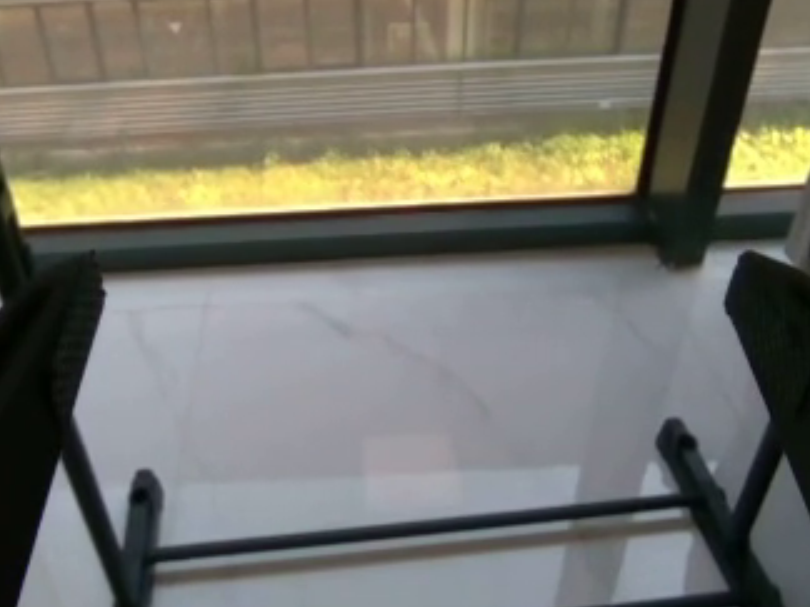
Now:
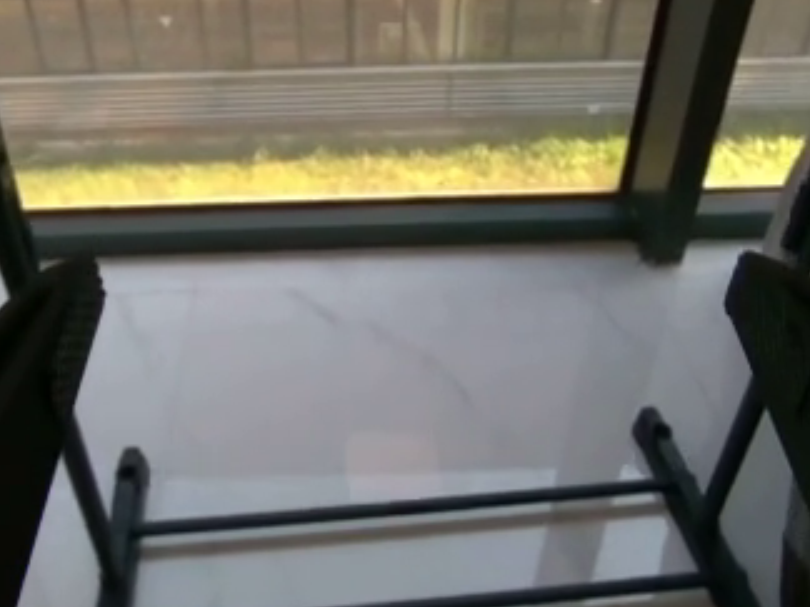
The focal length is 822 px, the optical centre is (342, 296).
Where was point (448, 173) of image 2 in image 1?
[461, 173]
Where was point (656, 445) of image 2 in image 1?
[681, 458]
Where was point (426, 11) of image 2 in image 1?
[434, 10]
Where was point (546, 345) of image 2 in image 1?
[565, 354]
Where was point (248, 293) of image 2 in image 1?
[260, 305]
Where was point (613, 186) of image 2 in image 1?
[630, 187]
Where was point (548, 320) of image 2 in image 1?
[567, 328]
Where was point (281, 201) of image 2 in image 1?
[292, 209]
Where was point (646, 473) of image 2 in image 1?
[671, 487]
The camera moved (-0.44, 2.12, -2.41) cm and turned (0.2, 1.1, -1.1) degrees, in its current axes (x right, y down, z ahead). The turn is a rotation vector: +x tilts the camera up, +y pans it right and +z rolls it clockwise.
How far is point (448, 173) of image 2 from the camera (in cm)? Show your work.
In image 1: (461, 173)
Lens distortion: small
Without the rotation = (461, 173) rotated by (-0.2, -1.1, 1.1) degrees = (447, 178)
Parallax in y = 178 - 173 = 5 px, too small to triangulate
Estimated depth ≈ 143.1 cm
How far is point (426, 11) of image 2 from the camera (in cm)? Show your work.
In image 1: (434, 10)
Lens distortion: small
Without the rotation = (434, 10) rotated by (-0.2, -1.1, 1.1) degrees = (423, 15)
Parallax in y = 15 - 11 = 4 px, too small to triangulate
Estimated depth ≈ 123.4 cm
